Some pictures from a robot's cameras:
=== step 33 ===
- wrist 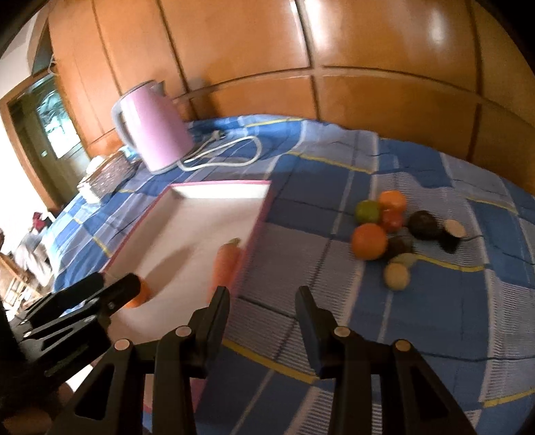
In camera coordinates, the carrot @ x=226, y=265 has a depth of 0.192 metres.
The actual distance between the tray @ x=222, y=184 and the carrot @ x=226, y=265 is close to 0.153 metres.
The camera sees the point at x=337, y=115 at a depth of 0.428 metres.
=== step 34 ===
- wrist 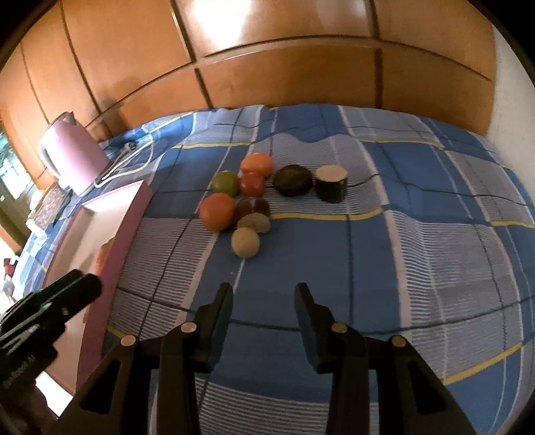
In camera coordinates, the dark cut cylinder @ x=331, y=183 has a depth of 0.185 metres.
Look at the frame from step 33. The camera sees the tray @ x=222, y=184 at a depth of 0.308 metres.
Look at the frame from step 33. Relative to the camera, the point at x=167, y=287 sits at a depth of 0.212 metres.
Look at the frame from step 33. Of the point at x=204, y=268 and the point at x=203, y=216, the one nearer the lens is the point at x=204, y=268.
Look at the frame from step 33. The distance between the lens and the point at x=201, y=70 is 0.464 metres.
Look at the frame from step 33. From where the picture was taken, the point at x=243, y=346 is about 0.156 metres away.
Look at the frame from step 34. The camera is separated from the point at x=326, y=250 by 0.168 metres.
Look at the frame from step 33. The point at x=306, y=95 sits 0.422 metres from the camera.
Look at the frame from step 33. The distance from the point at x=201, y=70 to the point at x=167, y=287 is 0.558 metres.
